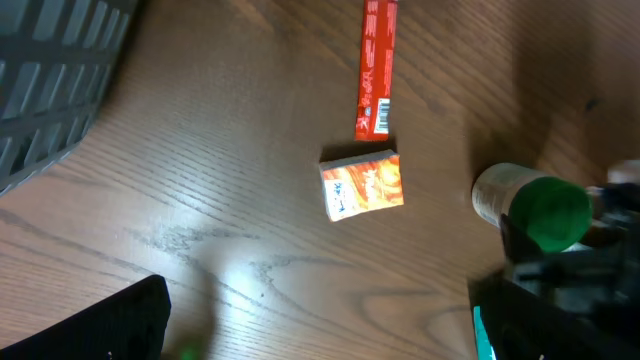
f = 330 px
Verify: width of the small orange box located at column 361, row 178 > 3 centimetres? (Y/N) Y
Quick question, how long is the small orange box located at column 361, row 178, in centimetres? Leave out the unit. 7.2
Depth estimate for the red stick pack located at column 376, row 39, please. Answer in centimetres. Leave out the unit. 28.6
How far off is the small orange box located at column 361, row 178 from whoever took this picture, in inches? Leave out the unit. 11.6
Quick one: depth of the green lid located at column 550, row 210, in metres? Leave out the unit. 0.277
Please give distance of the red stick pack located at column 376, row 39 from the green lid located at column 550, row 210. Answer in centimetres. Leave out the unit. 21.1
